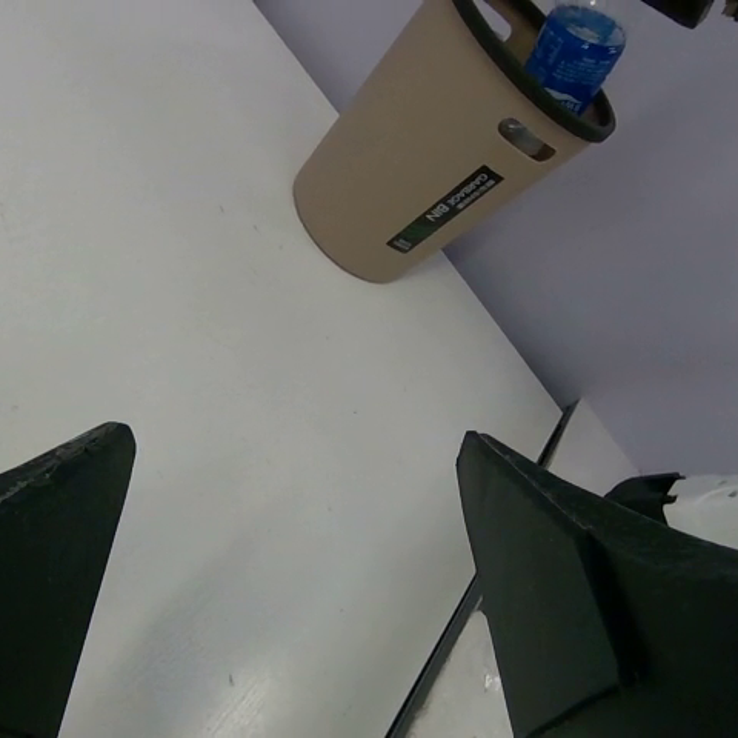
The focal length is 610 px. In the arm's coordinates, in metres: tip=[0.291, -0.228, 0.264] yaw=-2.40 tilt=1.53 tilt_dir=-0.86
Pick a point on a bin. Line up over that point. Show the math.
Bin: pixel (448, 131)
Where the gripper would land: (32, 634)
Gap right in the image ≈ 0.168 m
Gap up in the image ≈ 0.368 m
Image right, in the arm's axes = (cos(yaw), sin(yaw)) = (cos(-2.40), sin(-2.40)) = (-0.737, -0.675)
Image up, in the arm's axes = (-sin(yaw), cos(yaw)) = (0.675, -0.737)
Move = gap right × image right + gap up × image up = 0.168 × (-0.737, -0.675) + 0.368 × (0.675, -0.737) = (0.125, -0.385) m
Target = tip + move = (0.291, -0.228) + (0.125, -0.385) = (0.416, -0.613) m
Length of the move = √(0.125² + (-0.385)²) = 0.405 m
Lined up already (within 0.02 m)? 0.405 ≥ 0.02, so no
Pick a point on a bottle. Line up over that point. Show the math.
Bottle: pixel (578, 49)
Where the gripper would land: (32, 634)
Gap right in the image ≈ 0.212 m
Gap up in the image ≈ 0.392 m
Image right, in the arm's axes = (cos(yaw), sin(yaw)) = (cos(-2.40), sin(-2.40)) = (-0.737, -0.675)
Image up, in the arm's axes = (-sin(yaw), cos(yaw)) = (0.675, -0.737)
Move = gap right × image right + gap up × image up = 0.212 × (-0.737, -0.675) + 0.392 × (0.675, -0.737) = (0.108, -0.432) m
Target = tip + move = (0.291, -0.228) + (0.108, -0.432) = (0.399, -0.660) m
Length of the move = √(0.108² + (-0.432)²) = 0.445 m
Lined up already (within 0.02 m)? 0.445 ≥ 0.02, so no
